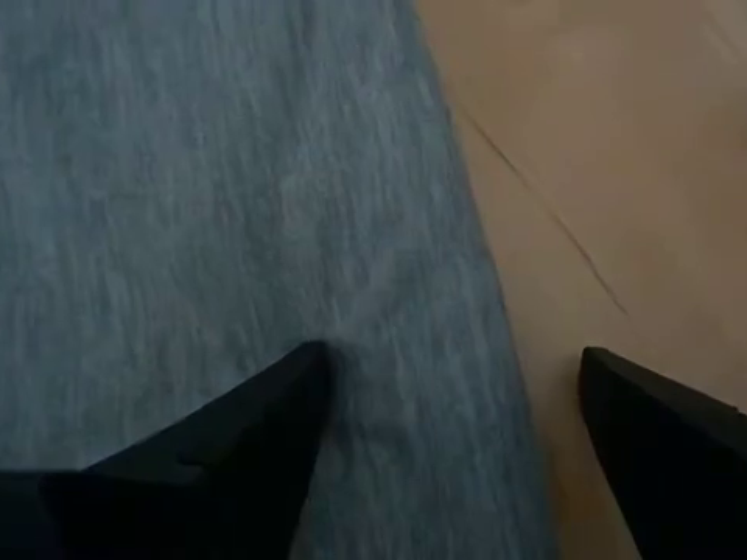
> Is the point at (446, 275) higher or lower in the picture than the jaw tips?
The point at (446, 275) is higher in the picture.
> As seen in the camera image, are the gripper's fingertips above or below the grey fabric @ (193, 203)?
The gripper's fingertips appear below the grey fabric @ (193, 203) in the camera image.
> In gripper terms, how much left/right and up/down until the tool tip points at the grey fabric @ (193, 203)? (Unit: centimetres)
The move is 6.0 centimeters left and 3.4 centimeters up.
